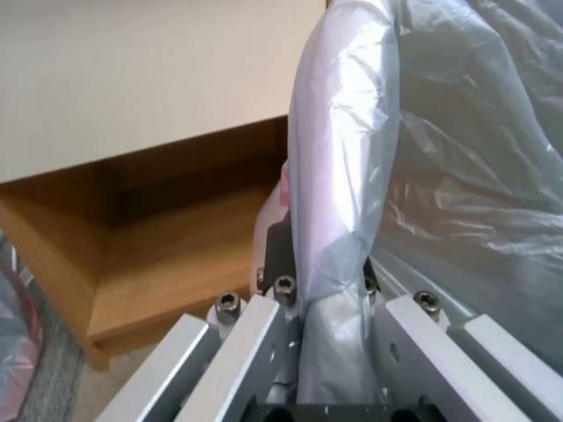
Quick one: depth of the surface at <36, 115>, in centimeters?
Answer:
Around 25.8cm.
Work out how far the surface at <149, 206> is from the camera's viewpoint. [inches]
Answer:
Roughly 24.1in from the viewpoint.
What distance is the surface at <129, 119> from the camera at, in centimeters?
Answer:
I'd say 28.4cm.
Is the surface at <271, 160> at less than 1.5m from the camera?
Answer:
yes
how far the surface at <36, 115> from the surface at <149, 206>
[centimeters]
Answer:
It's about 36.3cm.
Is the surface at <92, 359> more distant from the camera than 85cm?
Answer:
no
